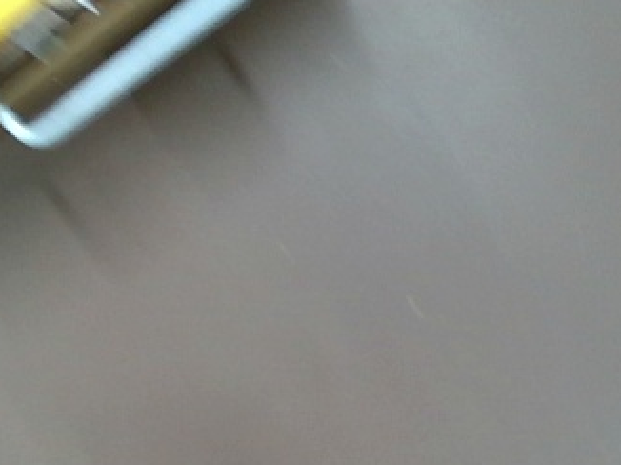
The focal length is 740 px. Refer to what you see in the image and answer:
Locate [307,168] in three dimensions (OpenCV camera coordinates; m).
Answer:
(-0.003, -0.047, 0.565)

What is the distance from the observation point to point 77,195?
0.57 metres

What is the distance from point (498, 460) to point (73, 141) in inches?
16.01

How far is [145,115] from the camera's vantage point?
0.57 meters

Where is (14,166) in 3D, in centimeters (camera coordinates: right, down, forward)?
(-23.7, -5.3, 58.0)

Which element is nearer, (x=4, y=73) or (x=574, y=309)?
(x=4, y=73)

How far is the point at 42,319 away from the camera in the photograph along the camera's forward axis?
1.881 ft

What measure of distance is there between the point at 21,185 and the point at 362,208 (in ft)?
0.89

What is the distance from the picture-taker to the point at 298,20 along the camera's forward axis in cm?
57.1

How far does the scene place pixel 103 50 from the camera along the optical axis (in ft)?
1.39

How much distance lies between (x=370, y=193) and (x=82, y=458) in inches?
12.17

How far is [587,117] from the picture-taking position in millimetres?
554

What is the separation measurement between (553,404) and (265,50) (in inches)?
13.31

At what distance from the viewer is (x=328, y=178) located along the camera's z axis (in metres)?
0.56

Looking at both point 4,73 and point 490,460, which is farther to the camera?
point 490,460

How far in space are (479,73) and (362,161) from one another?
0.10m

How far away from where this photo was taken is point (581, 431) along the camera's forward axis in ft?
1.78

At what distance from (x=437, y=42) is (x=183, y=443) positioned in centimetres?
35.6

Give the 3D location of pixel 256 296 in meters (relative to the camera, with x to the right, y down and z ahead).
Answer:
(-0.042, 0.049, 0.563)

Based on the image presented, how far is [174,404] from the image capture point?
563 mm

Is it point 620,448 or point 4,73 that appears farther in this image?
point 620,448
